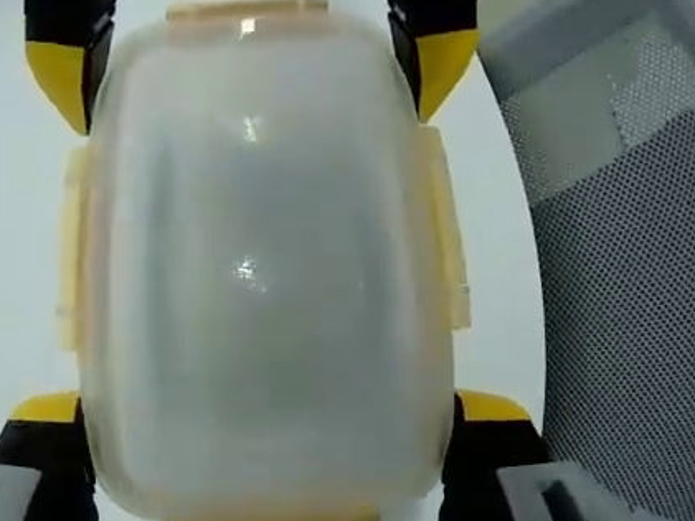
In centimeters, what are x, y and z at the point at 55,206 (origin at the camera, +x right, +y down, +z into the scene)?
(-16.1, -2.8, 14.4)

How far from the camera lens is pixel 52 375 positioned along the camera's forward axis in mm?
131

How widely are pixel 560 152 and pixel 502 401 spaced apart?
0.626ft

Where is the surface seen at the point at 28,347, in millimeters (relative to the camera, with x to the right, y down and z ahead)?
(-171, 54, 130)

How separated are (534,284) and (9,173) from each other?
1.104ft

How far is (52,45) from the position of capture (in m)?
0.061

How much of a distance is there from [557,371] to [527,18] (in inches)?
9.93

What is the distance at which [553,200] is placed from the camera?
221mm

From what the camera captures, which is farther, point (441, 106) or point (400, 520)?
point (441, 106)

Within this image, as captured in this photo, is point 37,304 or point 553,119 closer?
point 37,304

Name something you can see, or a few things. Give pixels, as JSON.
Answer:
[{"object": "grey mesh office chair", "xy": [642, 246]}, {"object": "clear plastic food container", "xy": [263, 262]}, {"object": "yellow latch", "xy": [446, 246]}]

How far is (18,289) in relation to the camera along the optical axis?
13.2 centimetres

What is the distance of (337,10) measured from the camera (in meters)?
0.199

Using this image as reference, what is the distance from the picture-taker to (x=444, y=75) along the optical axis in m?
0.103

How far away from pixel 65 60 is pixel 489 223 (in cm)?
21.2

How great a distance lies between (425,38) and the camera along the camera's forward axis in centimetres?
9.1

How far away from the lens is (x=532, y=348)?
187 millimetres

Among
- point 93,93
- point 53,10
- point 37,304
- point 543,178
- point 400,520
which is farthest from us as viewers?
point 543,178
